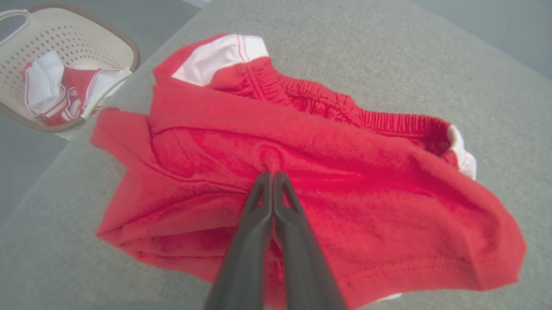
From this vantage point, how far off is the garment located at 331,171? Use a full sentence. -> From where the picture was taken, the garment located at 331,171 is about 0.115 meters away.
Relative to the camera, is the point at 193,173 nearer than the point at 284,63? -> yes
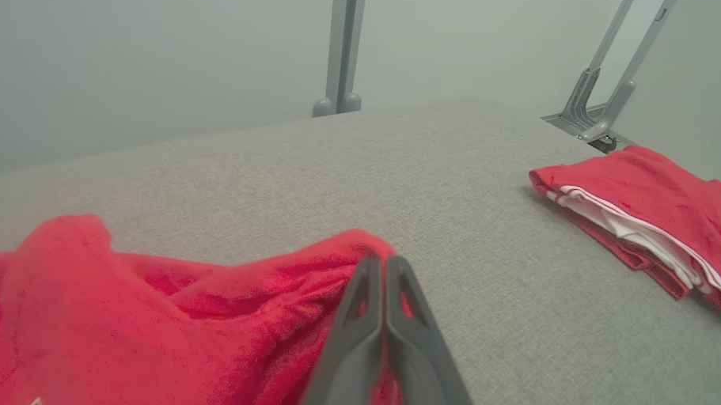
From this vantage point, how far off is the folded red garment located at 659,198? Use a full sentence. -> From where the picture was taken, the folded red garment located at 659,198 is about 0.319 meters away.
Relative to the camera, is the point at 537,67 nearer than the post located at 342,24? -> no
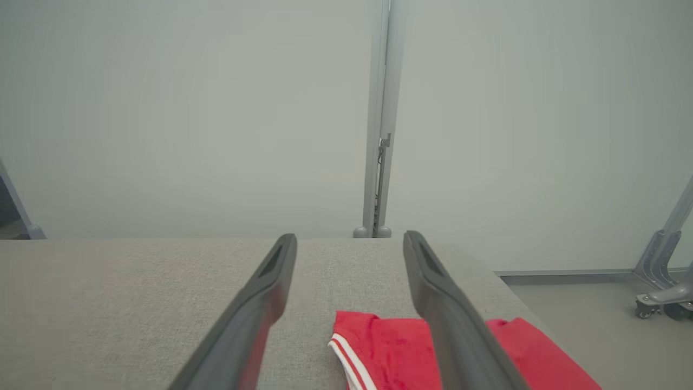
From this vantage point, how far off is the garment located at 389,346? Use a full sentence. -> From where the picture was taken, the garment located at 389,346 is about 0.233 meters away.
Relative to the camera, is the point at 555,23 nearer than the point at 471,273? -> no
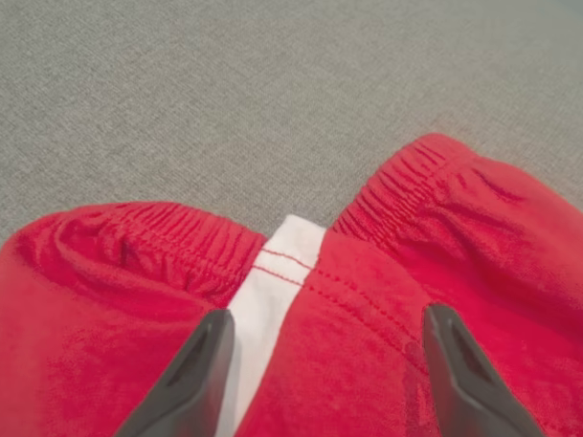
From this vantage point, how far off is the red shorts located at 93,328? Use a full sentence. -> From where the picture was taken, the red shorts located at 93,328 is about 0.122 meters away.
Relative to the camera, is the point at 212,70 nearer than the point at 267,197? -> no
